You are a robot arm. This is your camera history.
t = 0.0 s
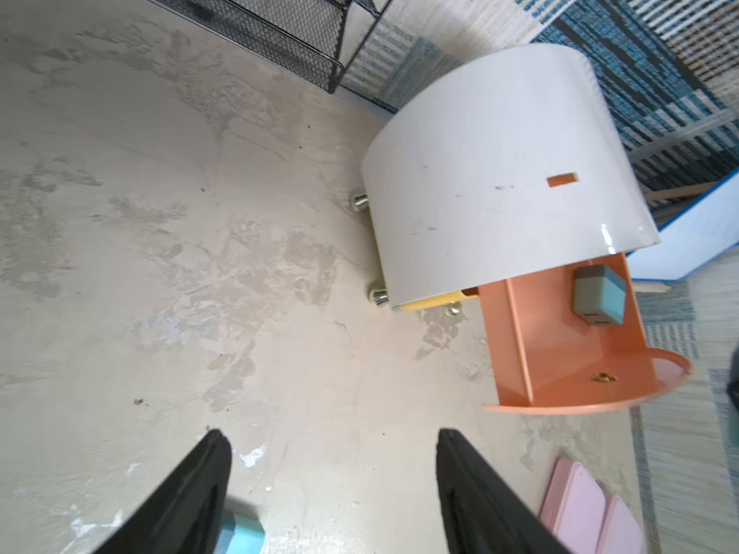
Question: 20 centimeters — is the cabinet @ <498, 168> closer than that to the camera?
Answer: no

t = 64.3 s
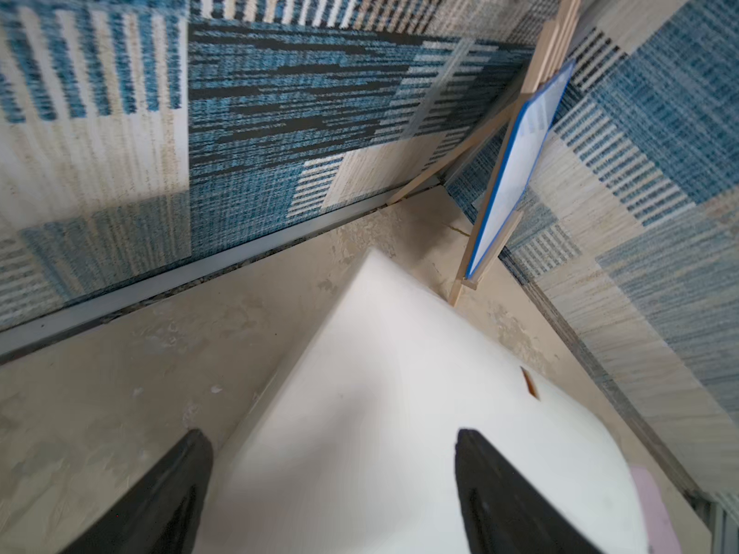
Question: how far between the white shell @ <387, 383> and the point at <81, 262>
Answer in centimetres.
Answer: about 31.1 centimeters

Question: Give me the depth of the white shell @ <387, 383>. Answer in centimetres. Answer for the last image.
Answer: about 12.2 centimeters

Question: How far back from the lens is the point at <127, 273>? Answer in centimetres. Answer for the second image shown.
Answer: about 31.0 centimeters

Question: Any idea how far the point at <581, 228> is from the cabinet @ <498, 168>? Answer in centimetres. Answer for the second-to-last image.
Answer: about 7.0 centimeters

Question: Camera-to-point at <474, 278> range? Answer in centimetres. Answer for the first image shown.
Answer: about 25.3 centimeters

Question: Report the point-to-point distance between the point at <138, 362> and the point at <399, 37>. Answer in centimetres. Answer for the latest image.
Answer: about 39.6 centimeters

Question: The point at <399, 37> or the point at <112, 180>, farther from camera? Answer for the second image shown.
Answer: the point at <399, 37>

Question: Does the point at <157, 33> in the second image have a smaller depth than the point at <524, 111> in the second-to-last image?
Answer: yes

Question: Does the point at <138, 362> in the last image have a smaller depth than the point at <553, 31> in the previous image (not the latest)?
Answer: yes

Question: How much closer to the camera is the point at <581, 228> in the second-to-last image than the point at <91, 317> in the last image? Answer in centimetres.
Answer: 5.4 centimeters

